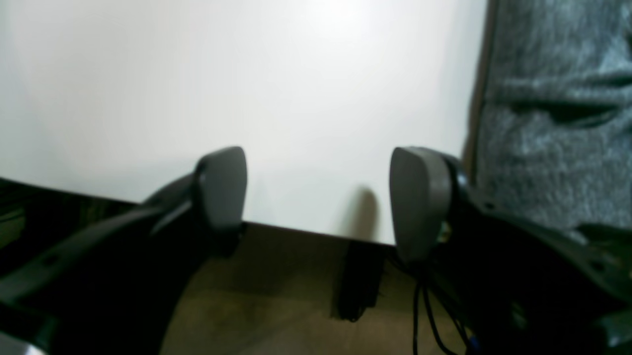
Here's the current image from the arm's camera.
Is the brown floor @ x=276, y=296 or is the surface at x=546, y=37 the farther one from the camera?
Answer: brown floor @ x=276, y=296
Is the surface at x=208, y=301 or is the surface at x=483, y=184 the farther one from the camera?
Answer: surface at x=208, y=301
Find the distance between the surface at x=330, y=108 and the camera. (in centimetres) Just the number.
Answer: 12.6
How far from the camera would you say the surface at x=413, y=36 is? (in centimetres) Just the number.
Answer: 12.5
